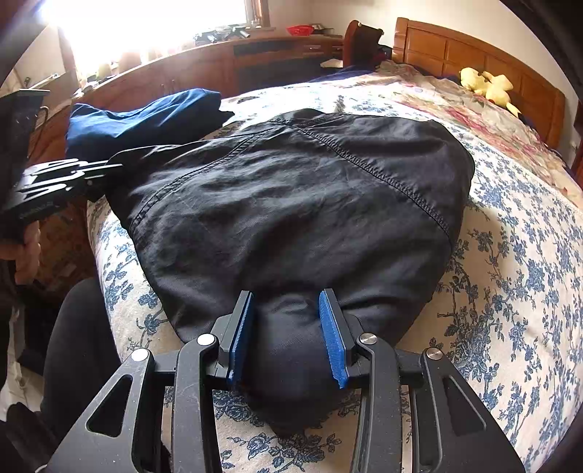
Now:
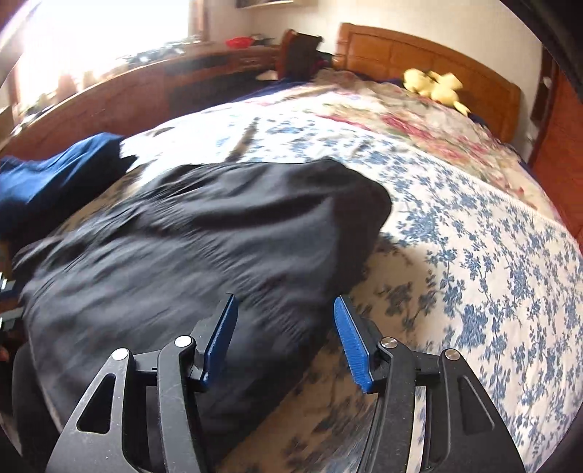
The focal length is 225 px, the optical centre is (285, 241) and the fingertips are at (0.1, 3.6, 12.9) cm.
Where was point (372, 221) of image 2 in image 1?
[466, 177]
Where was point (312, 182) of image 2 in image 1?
[429, 133]
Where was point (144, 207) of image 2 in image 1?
[290, 130]
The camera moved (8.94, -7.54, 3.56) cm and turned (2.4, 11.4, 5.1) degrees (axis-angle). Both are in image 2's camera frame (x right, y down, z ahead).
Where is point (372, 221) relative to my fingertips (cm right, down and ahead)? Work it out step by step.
Same point in image 1: (466, 177)
Lens distortion: too large to triangulate
Depth ≈ 20.6 cm
Right of the camera ≈ 8.4 cm
Down from the camera ≈ -2.0 cm
From the fingertips = (right, down, depth) - fingertips = (8.4, -2.0, 20.6) - (0.1, 3.6, 12.9) = (8.3, -5.6, 7.7) cm
Would the fingertips close on that exact spot? no
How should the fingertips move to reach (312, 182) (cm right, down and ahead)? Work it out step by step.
Same point in image 1: (429, 133)
Lens distortion: too large to triangulate
Depth ≈ 19.3 cm
Right of the camera ≈ 2.4 cm
Down from the camera ≈ -5.3 cm
From the fingertips = (right, down, depth) - fingertips = (2.4, -5.3, 19.3) - (0.1, 3.6, 12.9) = (2.3, -8.9, 6.4) cm
Would the fingertips close on that exact spot? no
